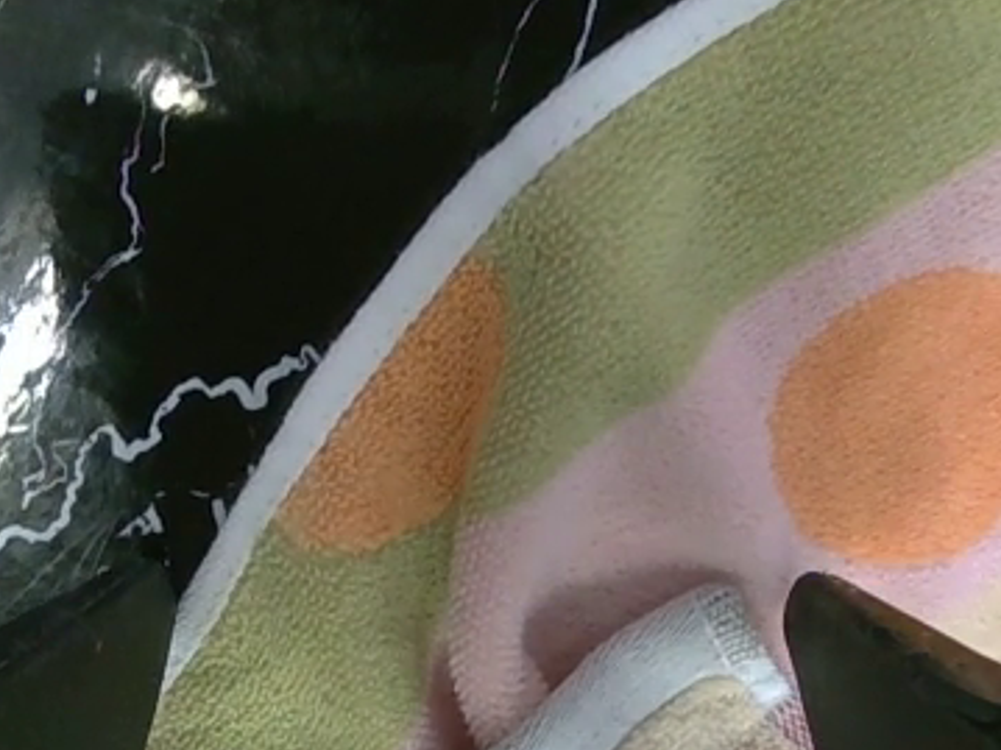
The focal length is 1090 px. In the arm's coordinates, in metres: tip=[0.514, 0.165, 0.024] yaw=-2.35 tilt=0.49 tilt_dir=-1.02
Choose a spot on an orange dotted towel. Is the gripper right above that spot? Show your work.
Orange dotted towel: pixel (851, 335)
Where the gripper would land: (473, 576)
Gap right in the image ≈ 0.050 m
Gap up in the image ≈ 0.035 m
Image right, in the arm's axes = (cos(yaw), sin(yaw)) = (cos(-2.35), sin(-2.35)) = (-0.703, -0.711)
Image up, in the arm's axes = (-sin(yaw), cos(yaw)) = (0.711, -0.703)
Move = gap right × image right + gap up × image up = 0.050 × (-0.703, -0.711) + 0.035 × (0.711, -0.703) = (-0.010, -0.060) m
Goal = tip + move = (0.514, 0.165) + (-0.010, -0.060) = (0.504, 0.105) m
Length of the move = √((-0.010)² + (-0.060)²) = 0.061 m
Lined up (within 0.02 m)? 0.061 ≥ 0.02, so no
